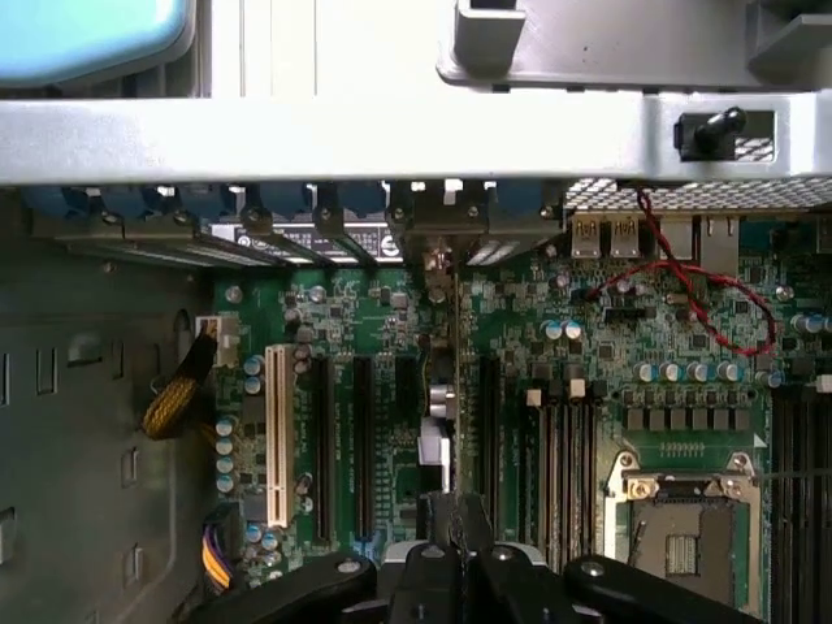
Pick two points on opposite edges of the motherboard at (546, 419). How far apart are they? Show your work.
Actual span ≈ 29.5 cm
Edges: (219, 419), (823, 419)
Span in pixels = 823 - 219 = 604 px
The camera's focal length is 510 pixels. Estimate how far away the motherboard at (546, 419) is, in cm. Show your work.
Distance = focal length · actual span / span in pixels = 510 · 29.5 / 604 = 24.9 cm
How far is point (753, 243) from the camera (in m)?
0.245
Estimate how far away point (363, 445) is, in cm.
25.3
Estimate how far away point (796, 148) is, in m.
0.100
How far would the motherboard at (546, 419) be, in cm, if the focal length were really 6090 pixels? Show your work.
Distance = focal length · actual span / span in pixels = 6090 · 29.5 / 604 = 297.4 cm
